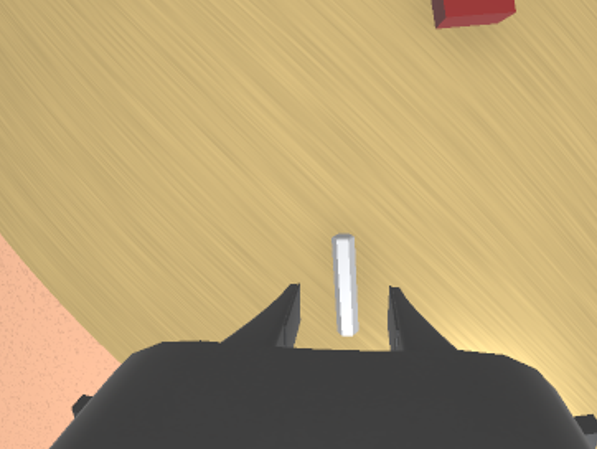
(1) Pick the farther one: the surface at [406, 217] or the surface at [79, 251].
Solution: surface at [79, 251]
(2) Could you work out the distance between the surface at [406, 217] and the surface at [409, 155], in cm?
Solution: 2.2
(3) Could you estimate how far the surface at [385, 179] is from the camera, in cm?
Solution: 16.1
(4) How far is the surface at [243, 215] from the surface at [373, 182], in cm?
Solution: 4.9
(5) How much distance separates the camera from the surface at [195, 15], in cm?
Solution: 15.5
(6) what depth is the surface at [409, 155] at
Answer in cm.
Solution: 15.7
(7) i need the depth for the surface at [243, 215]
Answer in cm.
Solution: 17.2
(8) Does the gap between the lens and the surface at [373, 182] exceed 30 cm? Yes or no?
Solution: No.
